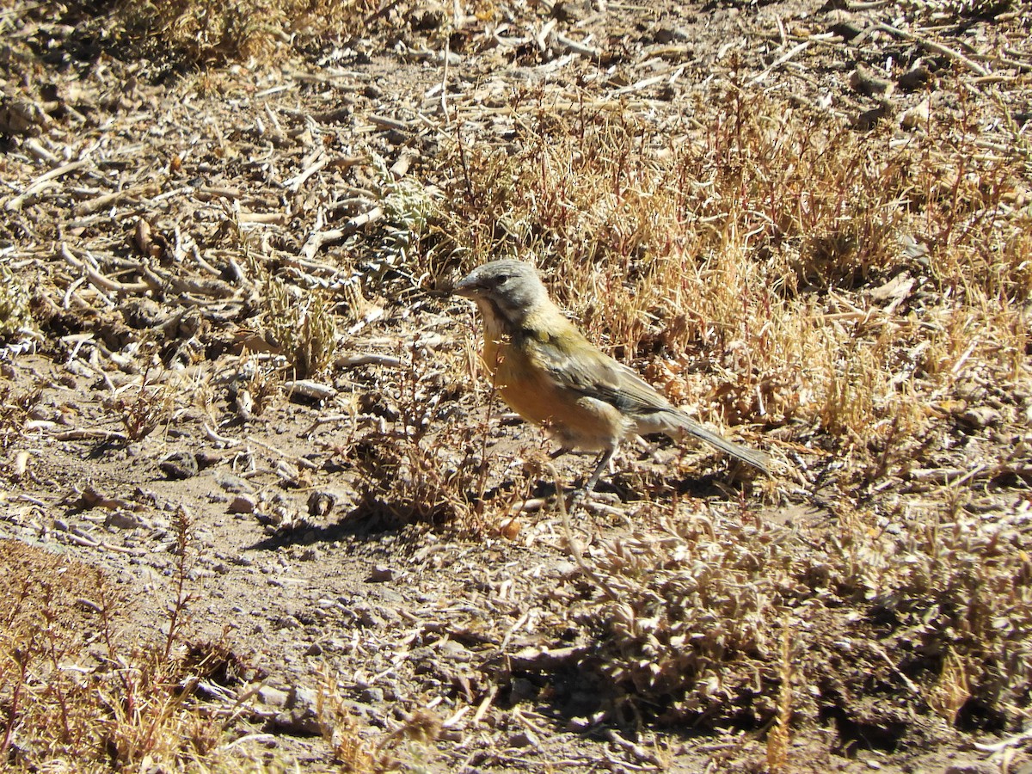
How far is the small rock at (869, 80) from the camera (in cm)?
848.4
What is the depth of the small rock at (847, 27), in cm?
924.2
